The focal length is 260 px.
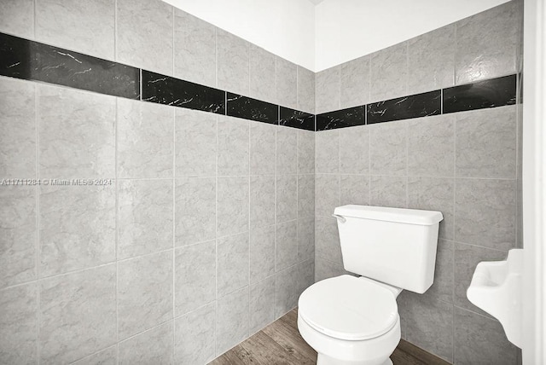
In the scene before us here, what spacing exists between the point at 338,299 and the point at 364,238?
0.44m

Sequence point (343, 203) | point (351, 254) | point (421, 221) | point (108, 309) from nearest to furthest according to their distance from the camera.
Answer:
point (108, 309) < point (421, 221) < point (351, 254) < point (343, 203)

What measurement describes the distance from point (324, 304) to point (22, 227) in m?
1.19

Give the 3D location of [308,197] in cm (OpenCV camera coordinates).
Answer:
(27, 11, 200)

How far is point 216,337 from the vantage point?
1.46 metres

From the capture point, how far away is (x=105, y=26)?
41.5 inches

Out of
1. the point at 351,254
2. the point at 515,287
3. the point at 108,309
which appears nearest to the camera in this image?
the point at 515,287

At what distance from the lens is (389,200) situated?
1631 mm

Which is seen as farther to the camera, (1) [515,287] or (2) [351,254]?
(2) [351,254]

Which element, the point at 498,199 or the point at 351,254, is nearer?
the point at 498,199

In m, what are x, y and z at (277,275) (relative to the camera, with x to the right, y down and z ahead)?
(0.03, 0.63, 1.79)

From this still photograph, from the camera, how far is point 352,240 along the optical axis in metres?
1.55

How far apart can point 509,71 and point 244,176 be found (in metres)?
1.41

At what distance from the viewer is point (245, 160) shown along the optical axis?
1.56 metres

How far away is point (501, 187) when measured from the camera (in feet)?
4.13

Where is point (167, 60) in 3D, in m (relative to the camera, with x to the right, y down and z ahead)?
(-0.50, -0.57, 1.24)

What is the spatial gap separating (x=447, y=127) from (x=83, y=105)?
172cm

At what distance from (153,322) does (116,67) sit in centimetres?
114

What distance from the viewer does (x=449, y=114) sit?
4.60ft

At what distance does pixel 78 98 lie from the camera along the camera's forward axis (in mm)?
1002

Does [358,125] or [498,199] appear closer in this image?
[498,199]

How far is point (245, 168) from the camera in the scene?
157 cm

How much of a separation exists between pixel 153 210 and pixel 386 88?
1514 millimetres
